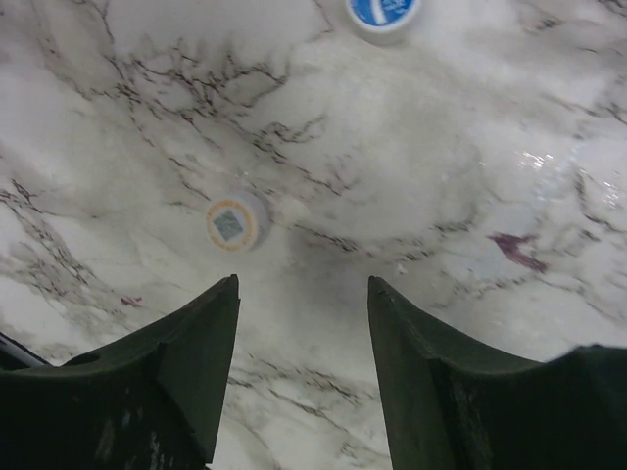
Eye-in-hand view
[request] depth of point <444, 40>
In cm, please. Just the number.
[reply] 15
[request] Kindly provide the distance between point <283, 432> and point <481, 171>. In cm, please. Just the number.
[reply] 17
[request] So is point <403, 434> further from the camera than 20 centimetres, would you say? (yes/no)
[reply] No.
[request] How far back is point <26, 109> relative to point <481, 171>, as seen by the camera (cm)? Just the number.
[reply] 4
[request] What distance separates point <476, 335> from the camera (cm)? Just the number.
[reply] 18
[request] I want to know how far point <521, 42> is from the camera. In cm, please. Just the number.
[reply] 15
